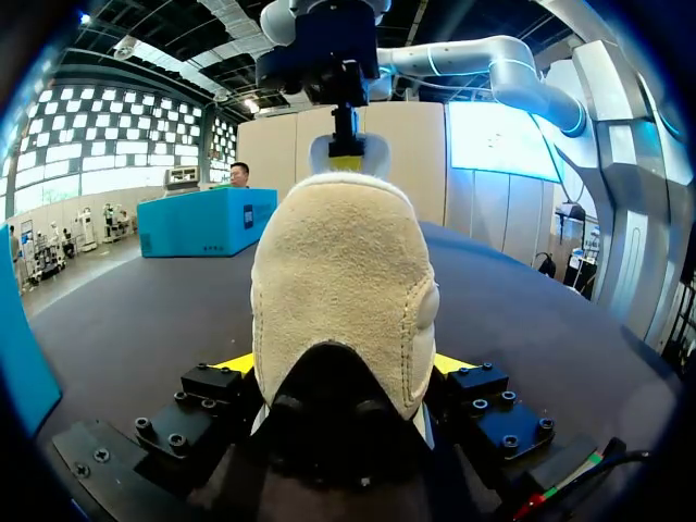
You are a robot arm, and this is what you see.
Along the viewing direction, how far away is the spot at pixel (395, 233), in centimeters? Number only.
7.7
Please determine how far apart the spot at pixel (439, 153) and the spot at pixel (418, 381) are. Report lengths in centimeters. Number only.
233.2
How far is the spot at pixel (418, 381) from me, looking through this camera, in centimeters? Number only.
7.9
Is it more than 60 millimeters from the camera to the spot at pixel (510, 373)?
Yes.
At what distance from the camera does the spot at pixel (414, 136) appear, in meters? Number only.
1.919
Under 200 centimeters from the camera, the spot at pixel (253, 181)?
No.
